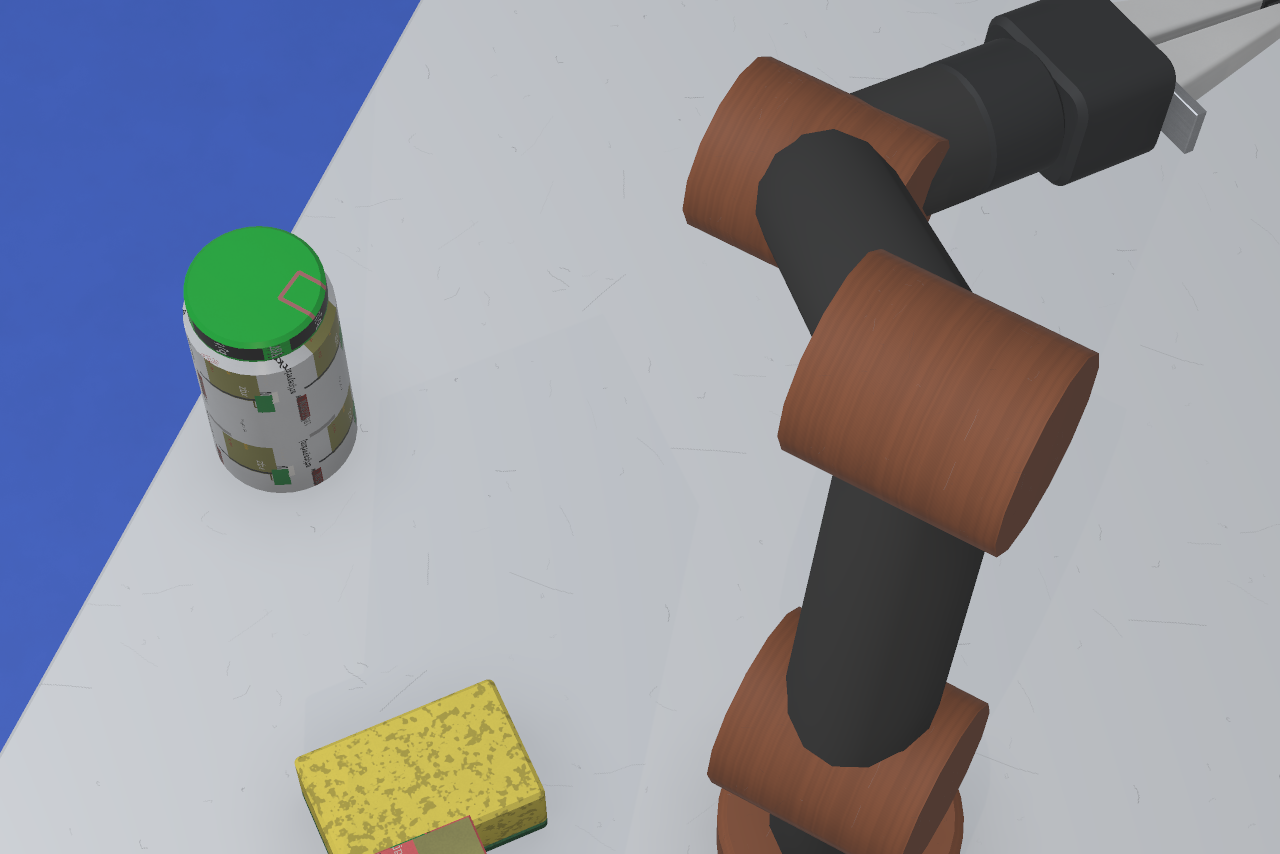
Prompt: What's the distance between the jar located at (270, 359) and the sponge located at (425, 777) (feet)? Digits only.
Response: 0.6

Prompt: Am I right that the spot at pixel (927, 328) is closer to the camera than the sponge located at (425, 777), or not? (yes/no)
Response: Yes.

Prompt: If I'm looking through this camera, how far away is the jar located at (270, 359) (feet)? Digits only.
Response: 4.7

Prompt: Say the depth of the spot at pixel (396, 265). Measure in feet. Digits only.
Response: 5.3

Prompt: 3 ft — is the spot at pixel (1111, 67) closer than that to the camera? (yes/no)
Response: No.

Prompt: How far is the spot at pixel (1007, 137) from me, looking through this camera (feet)? Digits only.
Response: 4.8

Prompt: Measure the spot at pixel (615, 353) to the spot at pixel (1007, 137), straight line. Measure in feet. Digits only.
Response: 0.7

Prompt: hey which is further back, the spot at pixel (378, 767) or the spot at pixel (616, 30)
Response: spot at pixel (616, 30)

